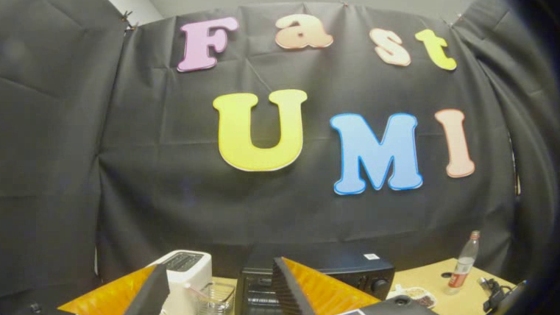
the white toaster at pixel (185, 283) or the point at (154, 23) nearer to camera
Format: JSON
=> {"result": "white toaster at pixel (185, 283)"}
Please report the distance between the lens and the point at (336, 55). Report lengths in centimetres. Format: JSON
=> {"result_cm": 93.5}
Next: the point at (291, 229) or the point at (249, 90), which is closer to the camera? Format: JSON
=> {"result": "point at (291, 229)"}
